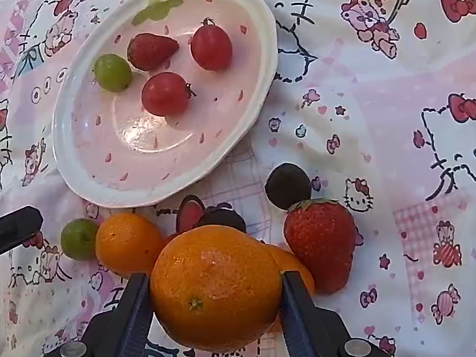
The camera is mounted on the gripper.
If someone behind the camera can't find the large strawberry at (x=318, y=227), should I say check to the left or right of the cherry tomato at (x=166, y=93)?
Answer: right
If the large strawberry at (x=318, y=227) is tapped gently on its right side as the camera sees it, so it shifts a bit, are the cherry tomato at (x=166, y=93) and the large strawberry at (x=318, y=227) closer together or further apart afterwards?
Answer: closer together
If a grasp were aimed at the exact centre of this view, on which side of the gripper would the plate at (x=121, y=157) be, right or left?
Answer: left
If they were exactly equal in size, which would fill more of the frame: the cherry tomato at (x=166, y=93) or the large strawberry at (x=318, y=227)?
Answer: the large strawberry
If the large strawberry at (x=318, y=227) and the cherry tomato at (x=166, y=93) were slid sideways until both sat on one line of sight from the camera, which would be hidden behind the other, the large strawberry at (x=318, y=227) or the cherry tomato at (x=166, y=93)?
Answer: the cherry tomato
